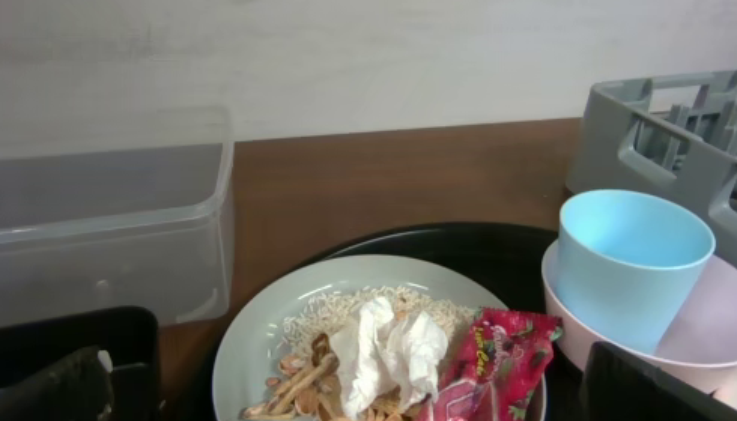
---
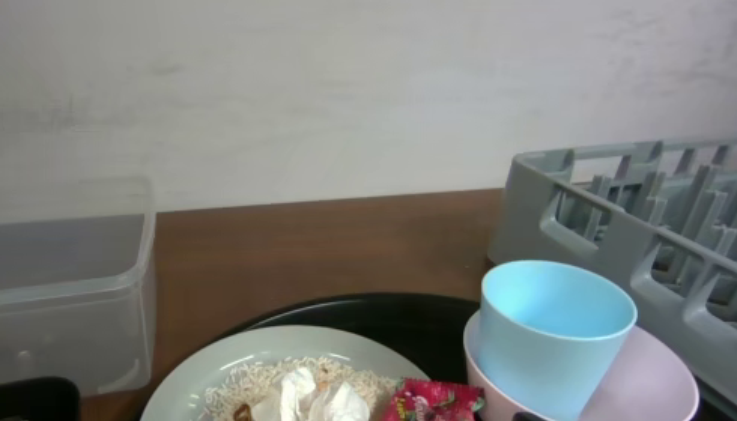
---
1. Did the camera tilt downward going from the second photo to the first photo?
Yes
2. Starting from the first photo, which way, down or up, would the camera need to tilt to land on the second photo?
Up
